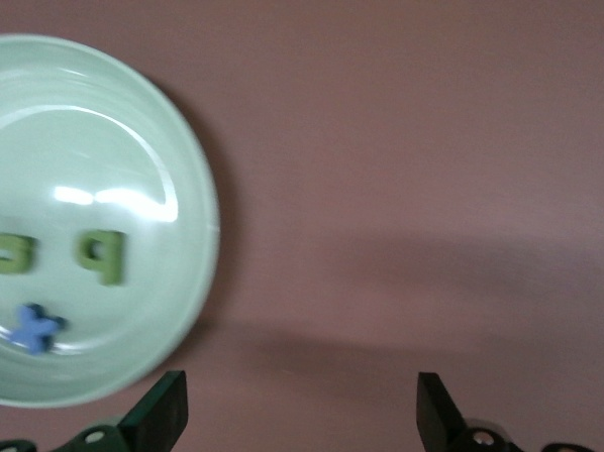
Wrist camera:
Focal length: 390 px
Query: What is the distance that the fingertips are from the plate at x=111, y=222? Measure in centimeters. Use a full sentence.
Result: From the fingertips, the distance to the plate at x=111, y=222 comes to 15.4 cm.
